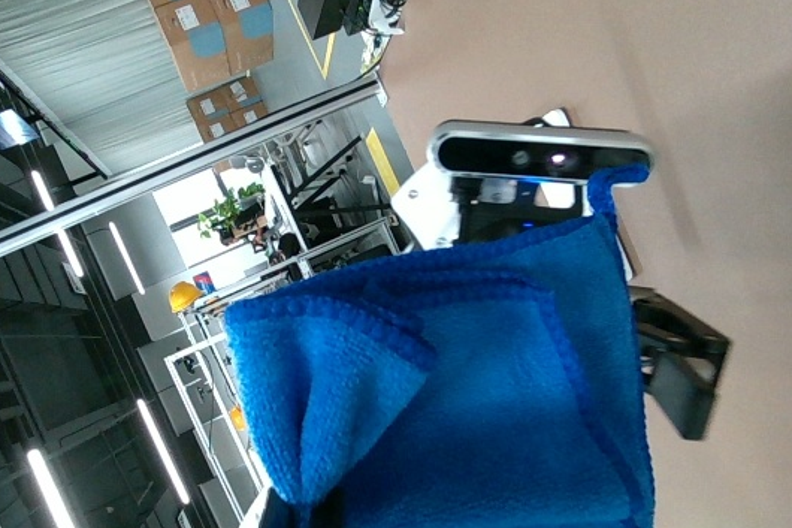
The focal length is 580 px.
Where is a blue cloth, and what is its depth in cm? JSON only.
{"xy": [456, 386], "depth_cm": 16.0}
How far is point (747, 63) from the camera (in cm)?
47.9
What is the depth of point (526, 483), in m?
0.154
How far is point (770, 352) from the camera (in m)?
0.575
